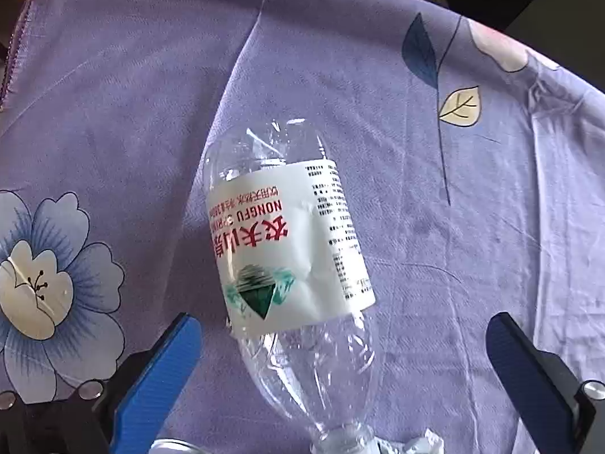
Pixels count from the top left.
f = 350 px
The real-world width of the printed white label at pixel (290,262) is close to 0.061 metres.
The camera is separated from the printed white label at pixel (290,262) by 0.135 metres.
